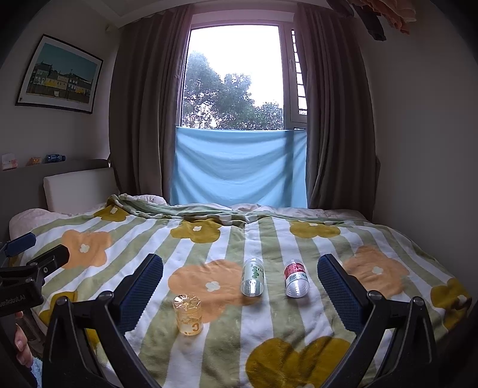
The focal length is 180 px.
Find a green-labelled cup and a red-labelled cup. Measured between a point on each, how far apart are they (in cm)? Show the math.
Green-labelled cup: at (252, 278), depth ≈ 44.0 cm
Red-labelled cup: at (296, 278), depth ≈ 42.6 cm
Offset across the image ≈ 11.1 cm
Depth offset = 44.0 - 42.6 = 1.4 cm
Straight-line distance = √(offset across the image² + depth offset²) = √(11.1² + 1.4²) = 11.2 cm
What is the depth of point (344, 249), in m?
0.616
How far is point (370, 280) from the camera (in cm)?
44.1
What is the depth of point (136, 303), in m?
0.073
